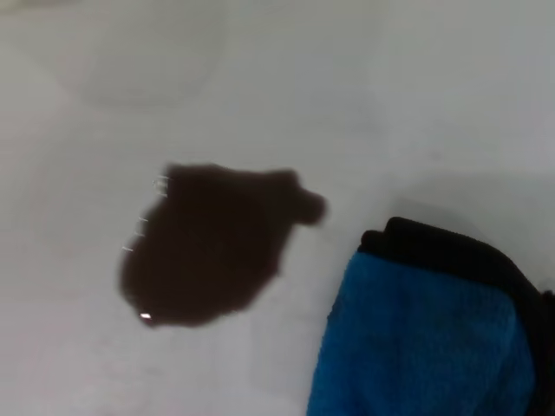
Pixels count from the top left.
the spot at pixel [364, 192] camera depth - 20.8 centimeters
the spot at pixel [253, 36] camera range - 21.2 centimeters
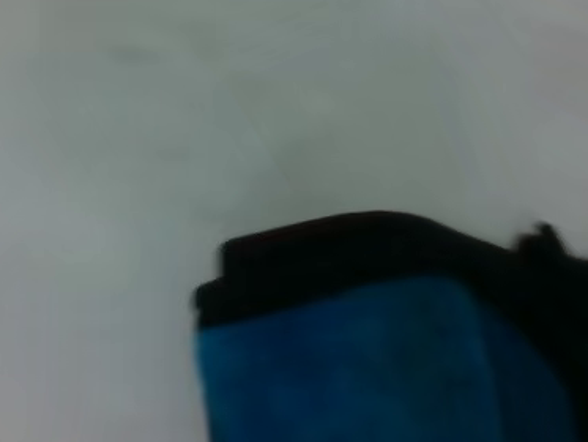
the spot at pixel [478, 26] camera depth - 21.9 centimeters
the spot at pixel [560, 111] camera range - 21.4 centimeters
